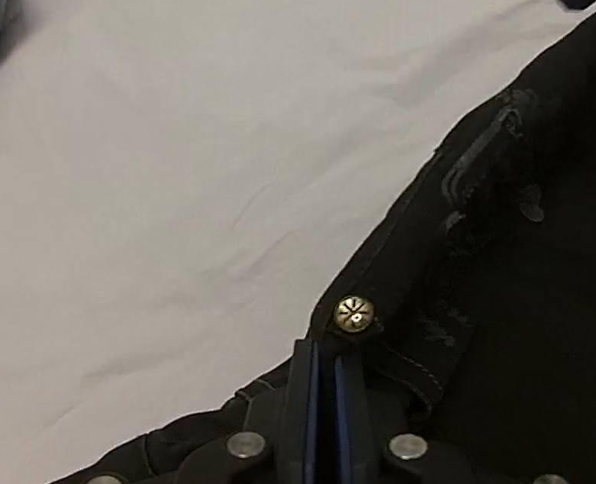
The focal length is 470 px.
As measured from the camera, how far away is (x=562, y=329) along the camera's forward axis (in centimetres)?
16.7

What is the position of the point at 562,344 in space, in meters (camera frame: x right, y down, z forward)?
(0.105, 0.042, 0.163)

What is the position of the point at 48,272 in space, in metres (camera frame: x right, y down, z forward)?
(-0.170, 0.022, 0.288)

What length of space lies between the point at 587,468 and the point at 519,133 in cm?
14.8

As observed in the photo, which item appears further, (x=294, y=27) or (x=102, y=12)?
(x=102, y=12)

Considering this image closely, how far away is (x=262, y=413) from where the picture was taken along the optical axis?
0.308 ft

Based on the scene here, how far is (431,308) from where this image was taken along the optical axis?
18.0 centimetres

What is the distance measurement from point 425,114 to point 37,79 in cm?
42.1

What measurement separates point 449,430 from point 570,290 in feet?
0.257

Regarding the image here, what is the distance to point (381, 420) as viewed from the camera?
88 millimetres

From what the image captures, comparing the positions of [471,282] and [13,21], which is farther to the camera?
[13,21]

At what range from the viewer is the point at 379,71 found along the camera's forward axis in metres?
0.282

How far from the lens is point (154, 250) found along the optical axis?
0.874ft

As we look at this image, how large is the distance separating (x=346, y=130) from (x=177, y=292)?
0.435 ft

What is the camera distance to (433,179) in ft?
0.554

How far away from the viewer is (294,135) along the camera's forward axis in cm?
27.6

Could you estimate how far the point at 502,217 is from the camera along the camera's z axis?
200 millimetres

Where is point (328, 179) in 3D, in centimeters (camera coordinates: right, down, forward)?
(1.7, -3.4, 25.6)

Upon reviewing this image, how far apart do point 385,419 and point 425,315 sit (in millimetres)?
96

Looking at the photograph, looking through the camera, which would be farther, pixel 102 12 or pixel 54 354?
pixel 102 12

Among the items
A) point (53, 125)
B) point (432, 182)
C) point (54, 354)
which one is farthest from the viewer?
point (53, 125)

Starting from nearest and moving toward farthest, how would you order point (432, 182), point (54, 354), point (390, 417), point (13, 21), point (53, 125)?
point (390, 417) < point (432, 182) < point (54, 354) < point (53, 125) < point (13, 21)

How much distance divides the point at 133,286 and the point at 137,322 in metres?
0.023
